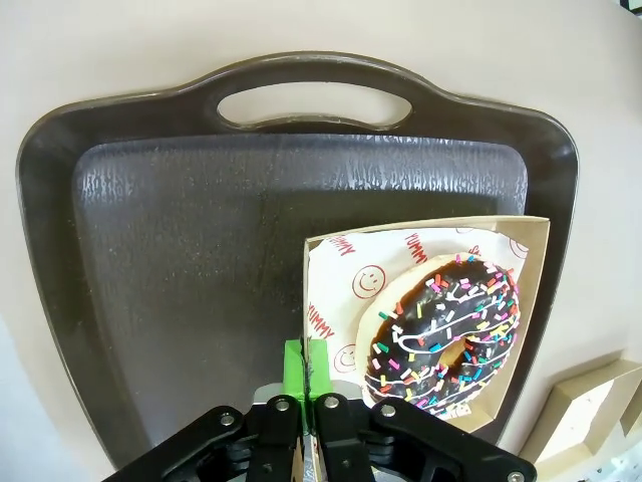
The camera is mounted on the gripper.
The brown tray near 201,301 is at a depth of 186 millimeters.
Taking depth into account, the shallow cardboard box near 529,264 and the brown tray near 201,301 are 178 millimeters apart.
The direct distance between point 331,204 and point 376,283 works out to 46 millimeters.
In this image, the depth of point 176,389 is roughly 203 millimeters.
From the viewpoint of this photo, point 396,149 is 173 millimeters away.
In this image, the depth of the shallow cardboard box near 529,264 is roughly 174 millimeters.
